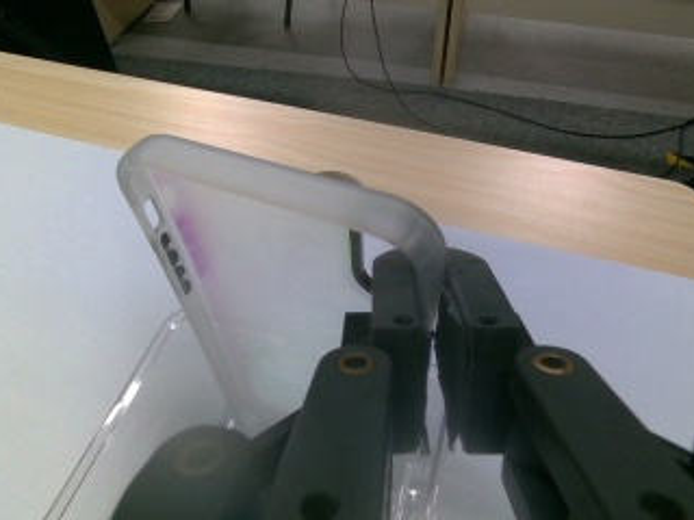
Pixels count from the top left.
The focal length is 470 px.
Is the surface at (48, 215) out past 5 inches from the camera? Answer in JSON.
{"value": true}
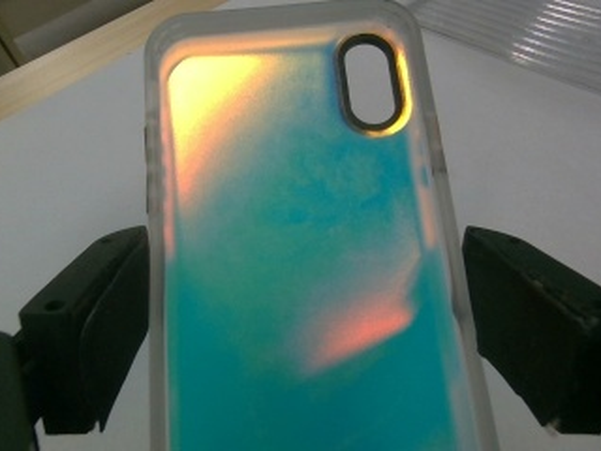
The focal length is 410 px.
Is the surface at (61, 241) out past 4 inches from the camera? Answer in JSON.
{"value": true}
